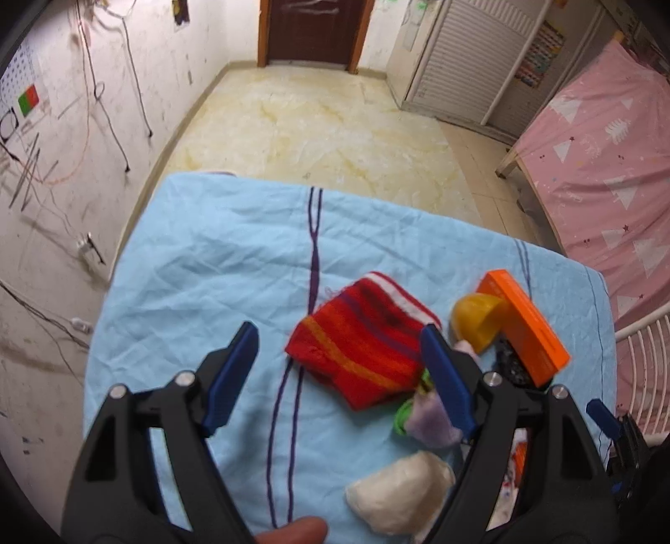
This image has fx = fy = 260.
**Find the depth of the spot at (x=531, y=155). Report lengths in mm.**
1219

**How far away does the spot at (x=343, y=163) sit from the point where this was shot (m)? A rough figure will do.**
1.30

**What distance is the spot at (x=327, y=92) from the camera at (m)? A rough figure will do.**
1.65

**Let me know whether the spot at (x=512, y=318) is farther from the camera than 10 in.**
No

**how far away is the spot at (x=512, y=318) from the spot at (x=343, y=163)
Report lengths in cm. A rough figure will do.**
129

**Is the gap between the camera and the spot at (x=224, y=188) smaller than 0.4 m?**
Yes

